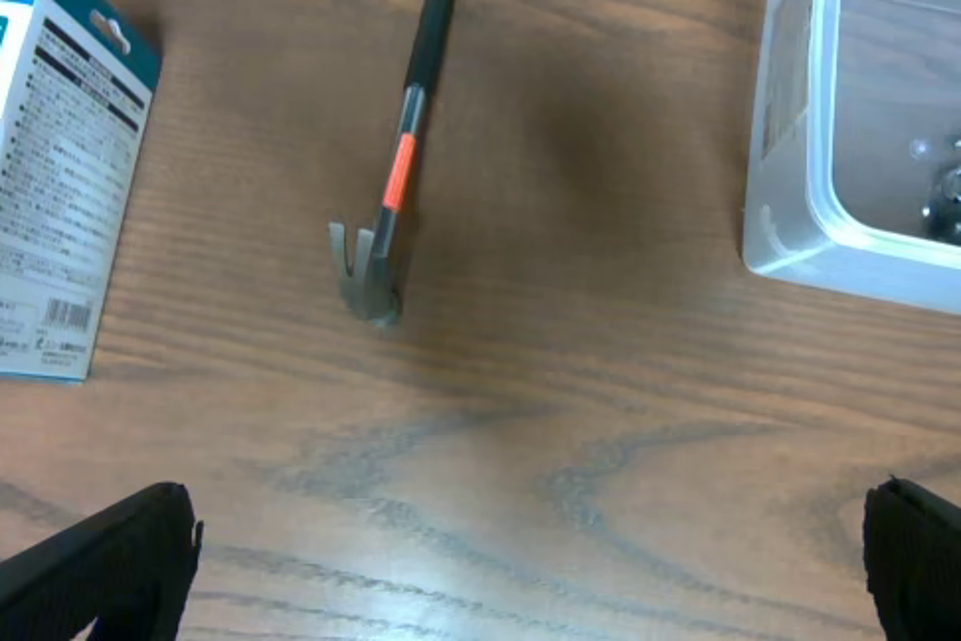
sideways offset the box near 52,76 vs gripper Lining my fingers up with the box near 52,76 takes a sideways move of 17.8 cm left.
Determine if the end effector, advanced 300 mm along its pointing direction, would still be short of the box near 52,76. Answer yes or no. No
